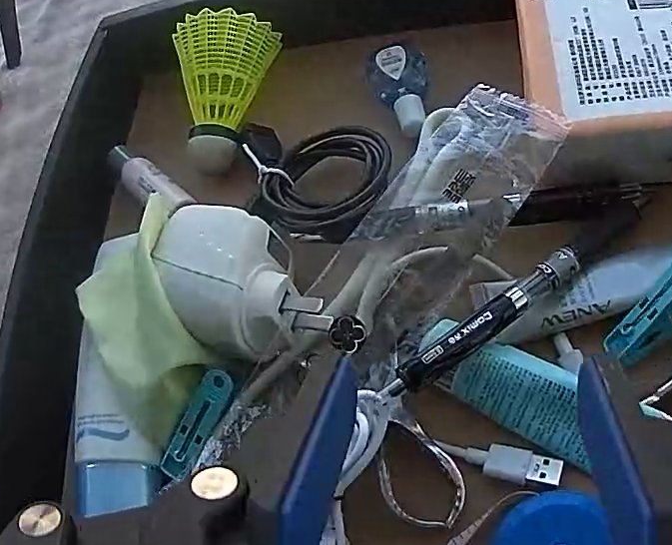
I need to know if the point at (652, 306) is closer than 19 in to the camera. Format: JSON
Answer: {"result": true}
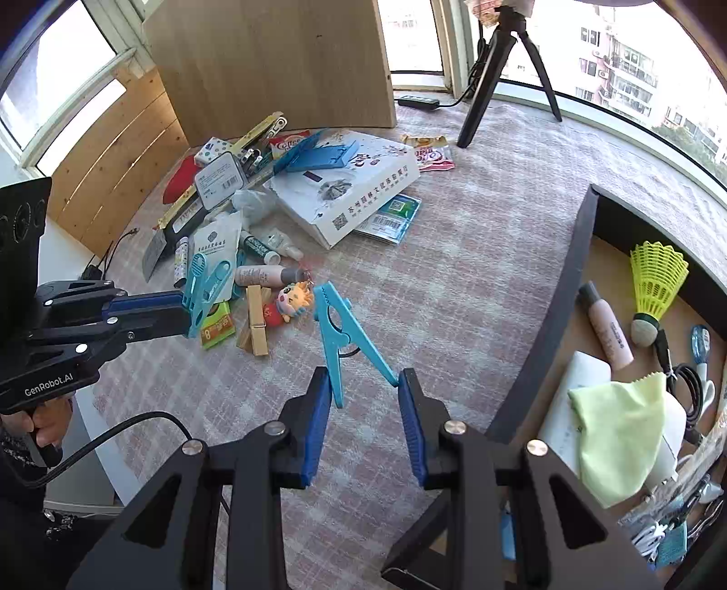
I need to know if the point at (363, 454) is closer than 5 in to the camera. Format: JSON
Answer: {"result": false}
